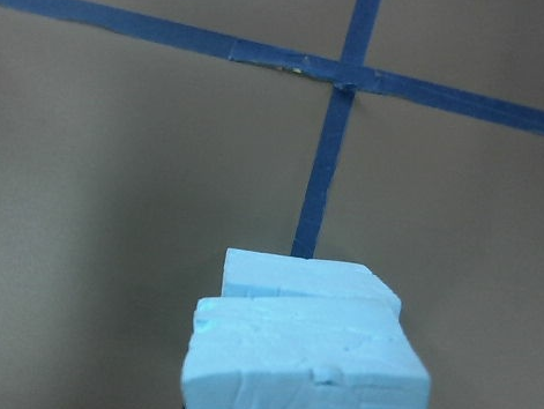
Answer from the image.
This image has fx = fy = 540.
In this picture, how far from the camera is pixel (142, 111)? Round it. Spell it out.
twenty-two centimetres

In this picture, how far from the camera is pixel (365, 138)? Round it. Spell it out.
twenty-three centimetres

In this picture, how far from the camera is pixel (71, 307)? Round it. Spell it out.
twenty-three centimetres

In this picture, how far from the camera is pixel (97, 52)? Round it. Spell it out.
twenty-two centimetres

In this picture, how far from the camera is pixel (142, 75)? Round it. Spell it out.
twenty-two centimetres

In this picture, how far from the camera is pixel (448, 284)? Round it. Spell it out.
twenty-four centimetres

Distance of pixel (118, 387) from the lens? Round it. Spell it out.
twenty-three centimetres

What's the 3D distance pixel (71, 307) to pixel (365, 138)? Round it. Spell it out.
fifteen centimetres

